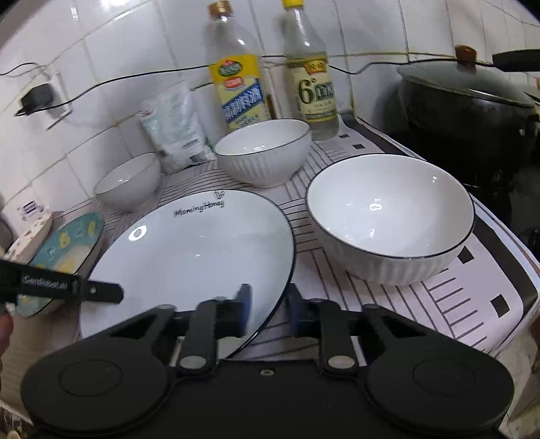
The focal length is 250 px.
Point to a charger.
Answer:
[35,98]

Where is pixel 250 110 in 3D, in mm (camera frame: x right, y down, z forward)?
(-24, -182, 350)

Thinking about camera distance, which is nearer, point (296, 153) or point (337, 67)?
point (296, 153)

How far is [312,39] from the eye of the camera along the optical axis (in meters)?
0.29

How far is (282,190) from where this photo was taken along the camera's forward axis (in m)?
0.31

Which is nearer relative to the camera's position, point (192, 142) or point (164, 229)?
point (164, 229)

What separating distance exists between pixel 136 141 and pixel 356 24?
480 mm

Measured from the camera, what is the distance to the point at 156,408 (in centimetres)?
3.9

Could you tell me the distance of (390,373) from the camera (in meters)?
0.05

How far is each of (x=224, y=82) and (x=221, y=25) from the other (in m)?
0.10

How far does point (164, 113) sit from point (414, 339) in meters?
0.44

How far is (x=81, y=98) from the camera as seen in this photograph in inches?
13.17

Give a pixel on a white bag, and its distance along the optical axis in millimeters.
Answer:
[172, 128], 374 millimeters

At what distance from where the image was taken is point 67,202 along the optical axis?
466 mm

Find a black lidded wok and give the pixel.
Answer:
(473,111)

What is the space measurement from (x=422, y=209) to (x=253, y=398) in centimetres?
20.8

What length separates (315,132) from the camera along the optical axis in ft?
1.27

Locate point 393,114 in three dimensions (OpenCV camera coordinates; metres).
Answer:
(0.279, -0.258, 0.463)

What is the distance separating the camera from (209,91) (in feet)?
1.28

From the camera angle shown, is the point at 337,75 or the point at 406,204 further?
the point at 337,75
